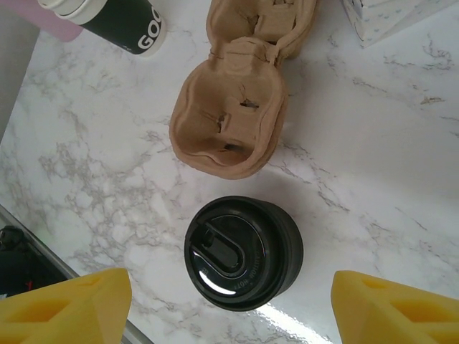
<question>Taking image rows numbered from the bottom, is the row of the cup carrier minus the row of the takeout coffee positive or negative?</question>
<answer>positive</answer>
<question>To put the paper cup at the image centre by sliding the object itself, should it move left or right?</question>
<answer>right</answer>
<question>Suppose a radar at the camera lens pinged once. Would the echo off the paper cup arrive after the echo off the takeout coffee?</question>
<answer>yes</answer>
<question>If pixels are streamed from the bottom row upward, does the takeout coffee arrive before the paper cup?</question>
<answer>yes</answer>
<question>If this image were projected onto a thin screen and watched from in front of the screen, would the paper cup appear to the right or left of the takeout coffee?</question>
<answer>left</answer>
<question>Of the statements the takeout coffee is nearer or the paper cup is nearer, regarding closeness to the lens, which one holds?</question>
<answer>the takeout coffee is nearer</answer>
